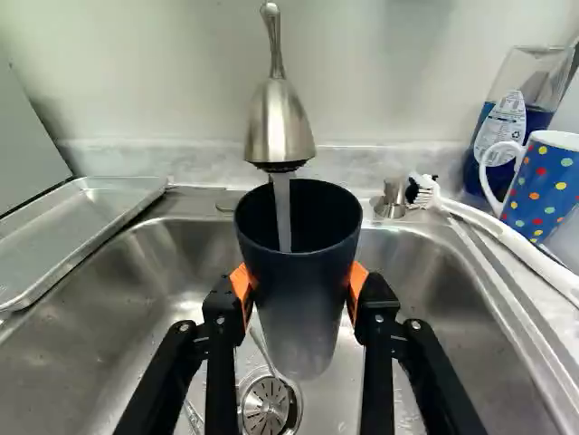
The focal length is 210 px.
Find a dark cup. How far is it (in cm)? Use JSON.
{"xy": [300, 285], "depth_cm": 10.9}
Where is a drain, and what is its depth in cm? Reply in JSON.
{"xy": [270, 410], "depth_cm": 34.0}
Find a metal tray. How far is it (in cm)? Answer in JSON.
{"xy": [55, 231], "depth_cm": 35.6}
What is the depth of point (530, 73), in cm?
28.3
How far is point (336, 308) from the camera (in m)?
0.14
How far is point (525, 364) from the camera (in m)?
0.19
